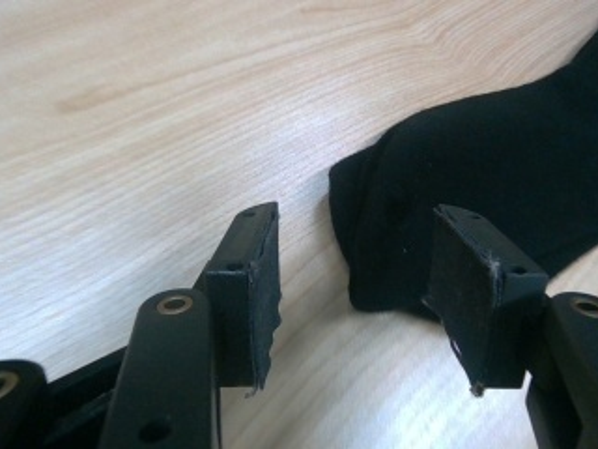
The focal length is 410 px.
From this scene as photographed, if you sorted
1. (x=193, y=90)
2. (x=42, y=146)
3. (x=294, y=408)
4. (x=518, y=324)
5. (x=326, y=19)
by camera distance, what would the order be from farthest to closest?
1. (x=326, y=19)
2. (x=193, y=90)
3. (x=42, y=146)
4. (x=294, y=408)
5. (x=518, y=324)

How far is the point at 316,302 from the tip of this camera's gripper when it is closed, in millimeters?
35

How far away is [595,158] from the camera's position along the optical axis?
185 mm

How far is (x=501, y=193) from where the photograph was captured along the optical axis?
6.65 inches

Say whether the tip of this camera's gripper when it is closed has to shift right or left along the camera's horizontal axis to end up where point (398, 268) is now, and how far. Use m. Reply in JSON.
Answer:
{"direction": "right", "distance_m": 0.020}

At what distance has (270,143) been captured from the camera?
0.17m

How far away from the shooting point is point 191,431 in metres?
0.05

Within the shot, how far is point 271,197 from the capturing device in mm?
155

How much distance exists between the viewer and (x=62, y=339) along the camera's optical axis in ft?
0.41

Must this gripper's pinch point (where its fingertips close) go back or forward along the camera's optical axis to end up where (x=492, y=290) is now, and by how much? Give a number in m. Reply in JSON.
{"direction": "back", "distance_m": 0.041}

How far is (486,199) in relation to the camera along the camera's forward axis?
167 millimetres

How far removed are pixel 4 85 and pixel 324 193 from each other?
0.13 meters

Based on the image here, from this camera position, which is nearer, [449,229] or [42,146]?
[449,229]

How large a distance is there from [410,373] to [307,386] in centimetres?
3.6

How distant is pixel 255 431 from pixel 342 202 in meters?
0.08

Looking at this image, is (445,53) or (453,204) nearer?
(453,204)

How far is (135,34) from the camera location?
176 millimetres

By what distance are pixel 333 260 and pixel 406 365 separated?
0.144ft

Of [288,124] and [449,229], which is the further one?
[288,124]

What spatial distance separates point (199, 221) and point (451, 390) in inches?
4.15

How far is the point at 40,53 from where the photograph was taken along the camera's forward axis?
0.16 meters

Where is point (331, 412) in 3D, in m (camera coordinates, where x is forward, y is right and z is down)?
(0.127, 0.010, 0.059)

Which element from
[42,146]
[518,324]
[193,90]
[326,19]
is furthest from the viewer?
[326,19]

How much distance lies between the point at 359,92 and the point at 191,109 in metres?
0.07

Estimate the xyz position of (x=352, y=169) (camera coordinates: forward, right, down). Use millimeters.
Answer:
(163, 22, -22)

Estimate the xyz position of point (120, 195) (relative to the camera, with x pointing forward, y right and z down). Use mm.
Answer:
(146, -62, -10)

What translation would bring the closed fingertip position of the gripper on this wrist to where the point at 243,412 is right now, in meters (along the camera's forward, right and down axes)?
(0.011, -0.032, 0.049)
